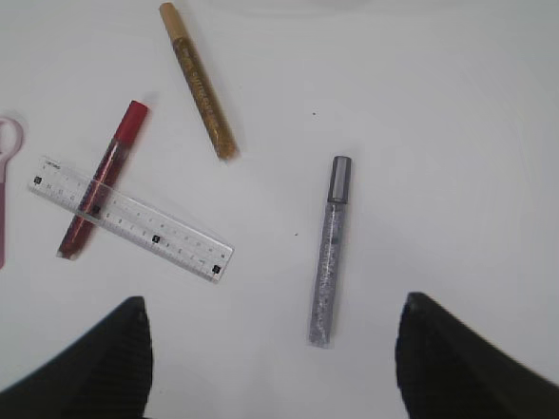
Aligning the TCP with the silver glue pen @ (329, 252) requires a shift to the right.
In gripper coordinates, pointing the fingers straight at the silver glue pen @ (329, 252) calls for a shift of 42 millimeters to the right and 82 millimeters down.
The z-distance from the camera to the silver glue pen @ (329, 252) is 312 millimeters.
